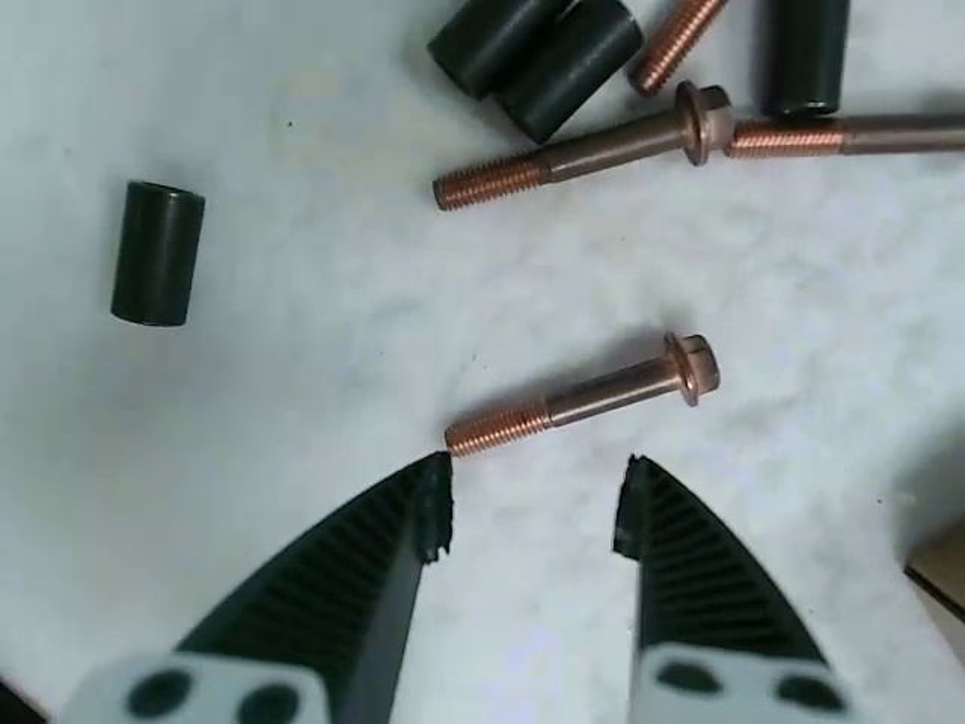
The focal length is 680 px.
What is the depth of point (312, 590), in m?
0.092
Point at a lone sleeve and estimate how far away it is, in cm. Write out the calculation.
Position in the image: (159, 251)
Edges: (144, 325), (168, 185)
Apparent span = sqrt((168 - 144)^2 + (325 - 185)^2) = 142 px
Actual span ≈ 3.4 cm
Distance = focal length * actual span / apparent span = 680 * 3.4 / 142 = 16.3 cm
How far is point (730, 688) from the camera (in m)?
0.076
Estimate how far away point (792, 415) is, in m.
0.189
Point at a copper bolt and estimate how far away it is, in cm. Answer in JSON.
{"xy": [581, 395], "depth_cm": 17.8}
